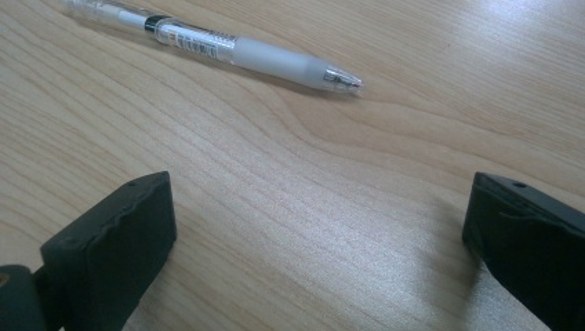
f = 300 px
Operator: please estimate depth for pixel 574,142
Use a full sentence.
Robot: The scene depth at pixel 574,142 is 11.2 cm.
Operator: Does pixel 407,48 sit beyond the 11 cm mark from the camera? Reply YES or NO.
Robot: YES
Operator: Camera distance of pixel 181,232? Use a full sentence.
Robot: In this image, the depth of pixel 181,232 is roughly 9.8 cm.
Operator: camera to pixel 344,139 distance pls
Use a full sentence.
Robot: Measured from the camera, pixel 344,139 is 11.3 cm away.
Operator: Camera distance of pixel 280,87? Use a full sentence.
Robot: The depth of pixel 280,87 is 12.5 cm.
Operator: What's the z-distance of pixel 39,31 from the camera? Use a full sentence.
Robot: The z-distance from the camera to pixel 39,31 is 14.1 cm.
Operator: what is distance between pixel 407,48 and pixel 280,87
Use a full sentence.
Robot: The vector from pixel 407,48 to pixel 280,87 has a length of 6.1 cm.
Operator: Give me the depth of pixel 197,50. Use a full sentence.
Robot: Pixel 197,50 is at a depth of 12.8 cm.
